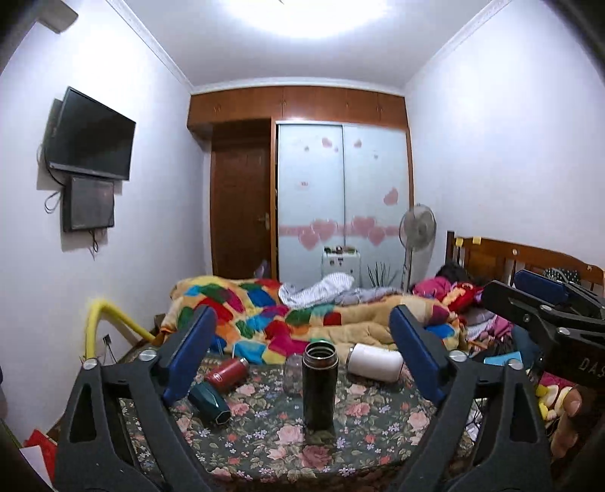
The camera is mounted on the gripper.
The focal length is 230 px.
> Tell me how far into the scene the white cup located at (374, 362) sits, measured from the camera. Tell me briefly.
0.50 metres, roughly.
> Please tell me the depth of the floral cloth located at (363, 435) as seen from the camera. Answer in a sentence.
I'd say 0.34 metres.
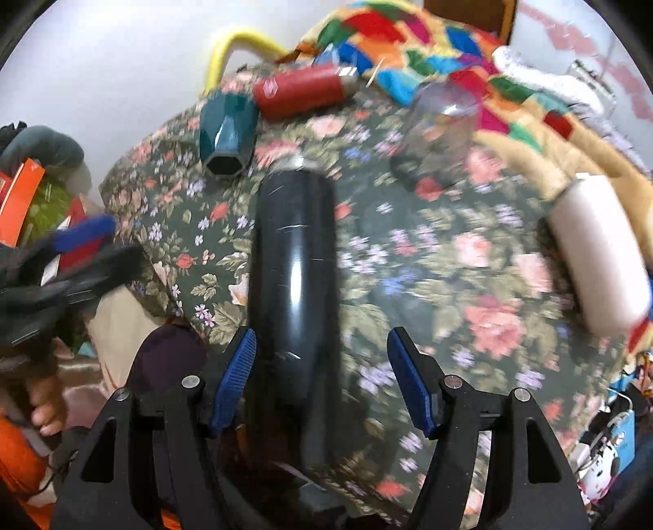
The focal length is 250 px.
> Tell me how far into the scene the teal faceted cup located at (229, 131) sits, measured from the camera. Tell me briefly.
0.22 metres, roughly.
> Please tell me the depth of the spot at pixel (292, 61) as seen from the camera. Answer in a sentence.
I'd say 0.61 metres.
